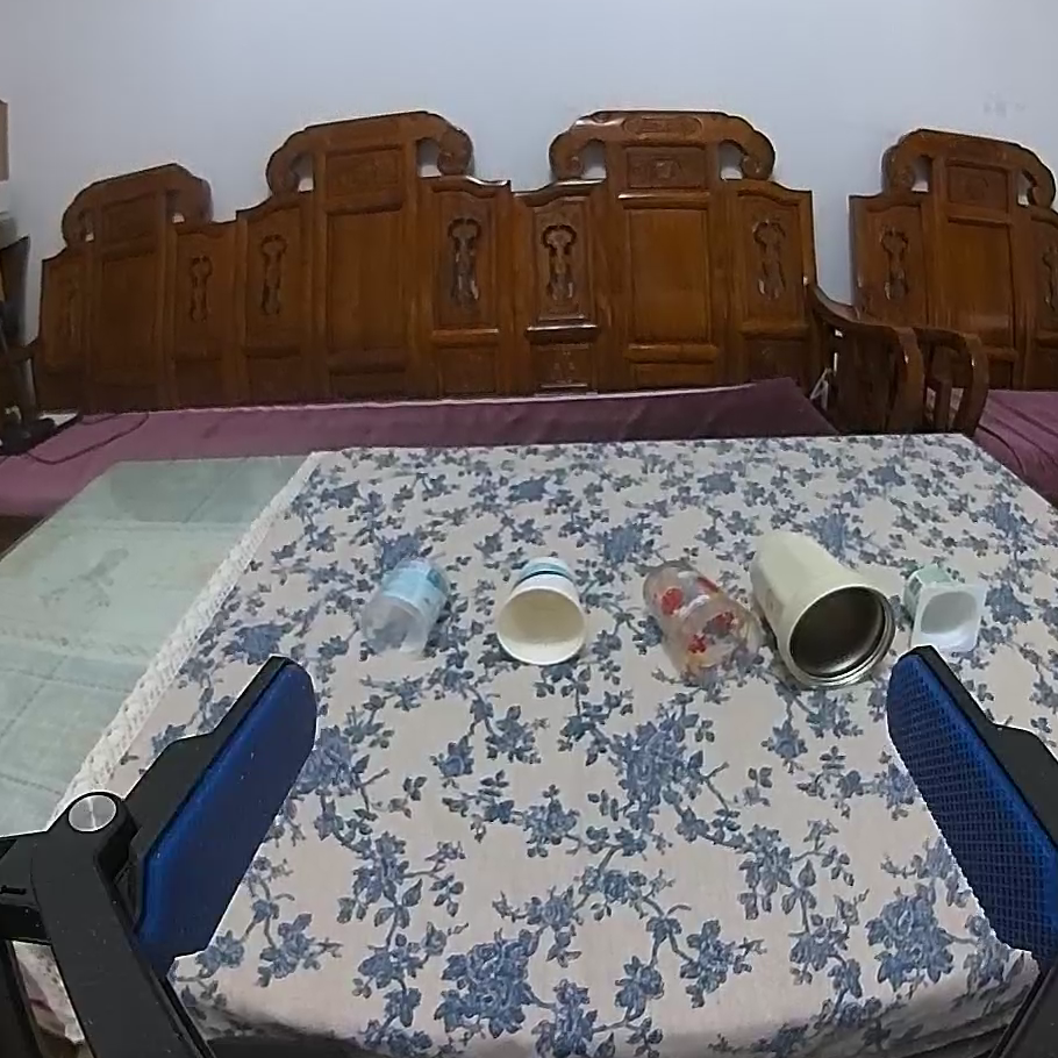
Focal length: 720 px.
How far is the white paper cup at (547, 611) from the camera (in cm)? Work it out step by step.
Real size ≈ 7.2 cm
Edges: (494, 624), (581, 603)
Size in the image = sqrt((581 - 494)^2 + (624 - 603)^2) = 89 px
Depth = focal length * real size / size in the image = 720 * 7.2 / 89 = 58.2 cm
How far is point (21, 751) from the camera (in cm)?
40.6
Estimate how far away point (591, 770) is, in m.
0.45
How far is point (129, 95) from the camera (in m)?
1.46
